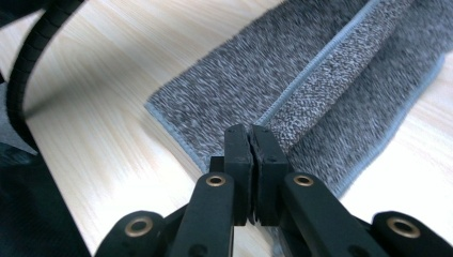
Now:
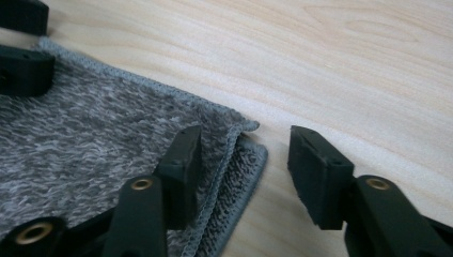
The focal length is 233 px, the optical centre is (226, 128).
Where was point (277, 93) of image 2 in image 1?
out of view
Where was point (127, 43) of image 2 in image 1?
out of view
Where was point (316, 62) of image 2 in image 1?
out of view
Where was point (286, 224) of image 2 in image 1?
out of view
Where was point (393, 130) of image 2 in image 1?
out of view
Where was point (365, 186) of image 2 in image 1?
on the gripper
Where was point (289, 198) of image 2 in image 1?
out of view
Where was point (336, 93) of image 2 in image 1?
out of view
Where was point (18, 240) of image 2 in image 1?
on the gripper
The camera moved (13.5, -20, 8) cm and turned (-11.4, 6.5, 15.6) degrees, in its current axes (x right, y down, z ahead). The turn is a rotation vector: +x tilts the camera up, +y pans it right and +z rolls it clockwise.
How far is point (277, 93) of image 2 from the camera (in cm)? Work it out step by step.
Same point in image 1: out of view, so can't triangulate
Depth: about 12.4 cm
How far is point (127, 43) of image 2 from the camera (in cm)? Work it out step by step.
Same point in image 1: out of view, so can't triangulate
Depth: about 14.9 cm
